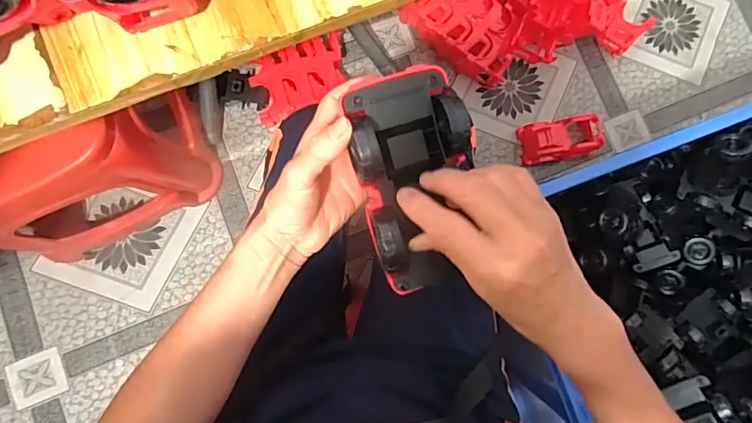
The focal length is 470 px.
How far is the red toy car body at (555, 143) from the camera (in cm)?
95.3
